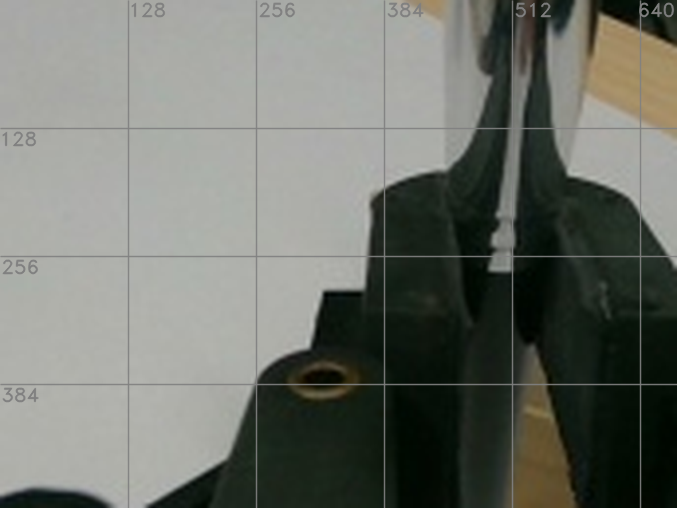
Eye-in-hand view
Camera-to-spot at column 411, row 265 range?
3.2 inches.
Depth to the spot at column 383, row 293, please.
3.1 inches.
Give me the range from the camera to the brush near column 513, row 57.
3.0 inches.
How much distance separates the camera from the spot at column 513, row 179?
3.4 inches.
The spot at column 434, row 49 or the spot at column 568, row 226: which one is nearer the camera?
The spot at column 568, row 226.
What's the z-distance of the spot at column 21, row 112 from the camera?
16.6 inches.
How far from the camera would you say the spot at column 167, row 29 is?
18.7 inches.
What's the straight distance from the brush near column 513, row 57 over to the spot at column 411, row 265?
0.9 inches.
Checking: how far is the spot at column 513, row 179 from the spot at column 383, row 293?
0.8 inches.
